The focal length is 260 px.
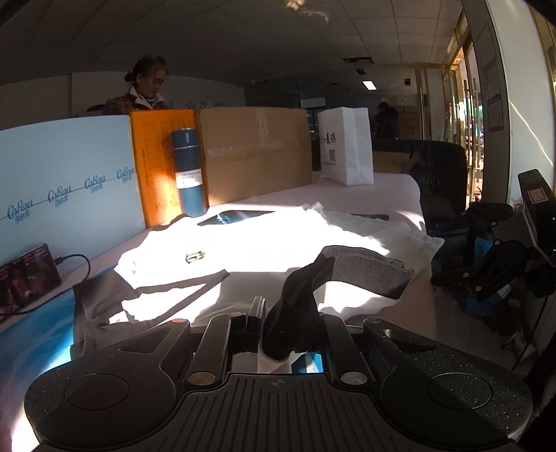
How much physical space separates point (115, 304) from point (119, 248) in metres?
0.249

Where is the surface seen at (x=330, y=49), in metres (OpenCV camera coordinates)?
(0.915, -3.344, 3.615)

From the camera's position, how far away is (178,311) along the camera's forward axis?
0.781 ft

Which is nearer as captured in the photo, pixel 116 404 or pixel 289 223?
pixel 116 404

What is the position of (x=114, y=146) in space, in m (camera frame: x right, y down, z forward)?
(-0.342, -0.195, 0.440)

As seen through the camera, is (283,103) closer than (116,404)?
No

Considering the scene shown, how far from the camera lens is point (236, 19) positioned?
240.3 cm

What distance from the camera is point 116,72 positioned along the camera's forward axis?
2.988 m

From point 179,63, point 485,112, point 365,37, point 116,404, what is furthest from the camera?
point 179,63

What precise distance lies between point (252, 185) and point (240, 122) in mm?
191

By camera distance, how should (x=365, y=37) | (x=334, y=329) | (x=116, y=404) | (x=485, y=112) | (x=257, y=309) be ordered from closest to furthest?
(x=116, y=404)
(x=334, y=329)
(x=257, y=309)
(x=485, y=112)
(x=365, y=37)

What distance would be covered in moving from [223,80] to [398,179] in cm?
563.1

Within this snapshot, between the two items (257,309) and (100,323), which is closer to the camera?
(257,309)

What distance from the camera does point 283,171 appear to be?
0.835m

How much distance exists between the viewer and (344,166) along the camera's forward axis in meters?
0.803

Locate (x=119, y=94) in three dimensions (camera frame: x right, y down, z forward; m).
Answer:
(-2.598, -2.377, 3.158)

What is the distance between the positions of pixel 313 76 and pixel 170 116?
5.958 metres

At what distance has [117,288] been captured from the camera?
0.274 meters

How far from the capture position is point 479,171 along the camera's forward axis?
2620 mm

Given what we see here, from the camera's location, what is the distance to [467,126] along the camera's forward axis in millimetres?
2622

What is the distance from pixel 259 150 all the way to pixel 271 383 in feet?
2.500

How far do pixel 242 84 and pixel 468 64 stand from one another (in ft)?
16.716

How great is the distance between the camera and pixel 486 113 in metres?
1.067
